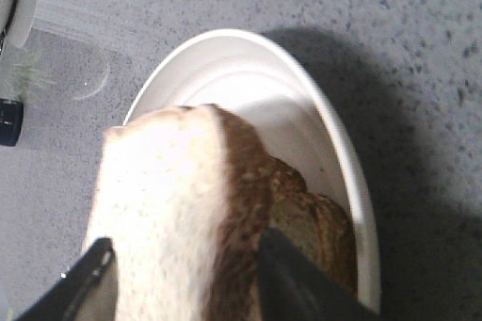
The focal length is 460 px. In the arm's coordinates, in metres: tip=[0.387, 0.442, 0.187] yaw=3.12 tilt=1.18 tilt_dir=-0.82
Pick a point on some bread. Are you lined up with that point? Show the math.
Bread: pixel (181, 205)
Going straight down, the gripper lands at: (353, 277)
Gap right in the picture: about -0.032 m
Gap up in the picture: about 0.024 m
Picture right, in the arm's axes = (cos(yaw), sin(yaw)) = (cos(3.12), sin(3.12)) = (-1.000, 0.022)
Picture up, in the arm's axes = (-sin(yaw), cos(yaw)) = (-0.022, -1.000)
Move = gap right * picture right + gap up * picture up = -0.032 * (-1.000, 0.022) + 0.024 * (-0.022, -1.000) = (0.031, -0.025) m
Goal = tip + move = (0.387, 0.442) + (0.031, -0.025) = (0.418, 0.417) m
Length of the move = sqrt(0.031^2 + (-0.025)^2) = 0.040 m
Lined up (within 0.02 m)? 0.040 >= 0.02, so no
